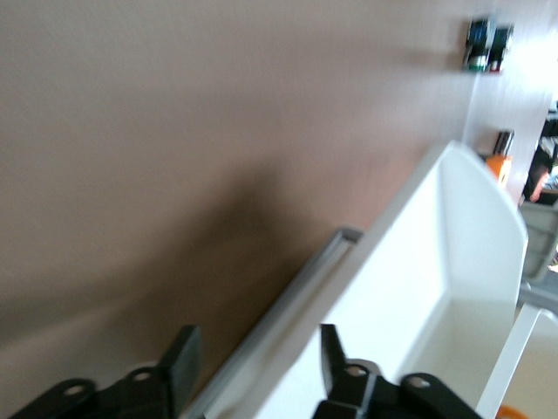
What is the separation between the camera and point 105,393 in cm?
11.2

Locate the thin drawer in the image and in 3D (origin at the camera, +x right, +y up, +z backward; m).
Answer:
(419,287), at (0.136, -0.073, -0.332)

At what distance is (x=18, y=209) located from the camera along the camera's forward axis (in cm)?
19.3

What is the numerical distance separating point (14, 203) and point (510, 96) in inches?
39.14

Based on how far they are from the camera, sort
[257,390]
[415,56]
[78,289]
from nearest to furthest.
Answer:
[257,390] → [78,289] → [415,56]

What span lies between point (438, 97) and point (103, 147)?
0.510 m

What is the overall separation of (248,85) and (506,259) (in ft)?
0.927

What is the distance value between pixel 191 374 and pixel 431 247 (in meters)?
0.255

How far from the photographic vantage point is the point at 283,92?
1.013ft

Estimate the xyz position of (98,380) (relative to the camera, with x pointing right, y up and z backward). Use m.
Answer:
(-0.144, -0.130, -0.262)

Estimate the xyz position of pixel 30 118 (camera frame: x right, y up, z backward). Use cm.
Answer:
(-13.8, 5.2, -18.4)

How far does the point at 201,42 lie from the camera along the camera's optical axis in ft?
0.786

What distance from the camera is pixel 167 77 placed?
230 millimetres

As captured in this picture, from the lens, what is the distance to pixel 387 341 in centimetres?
31.0

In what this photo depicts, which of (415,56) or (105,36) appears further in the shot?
(415,56)

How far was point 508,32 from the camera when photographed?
56.9 centimetres

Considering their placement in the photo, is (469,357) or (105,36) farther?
(469,357)

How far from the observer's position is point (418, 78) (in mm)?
477
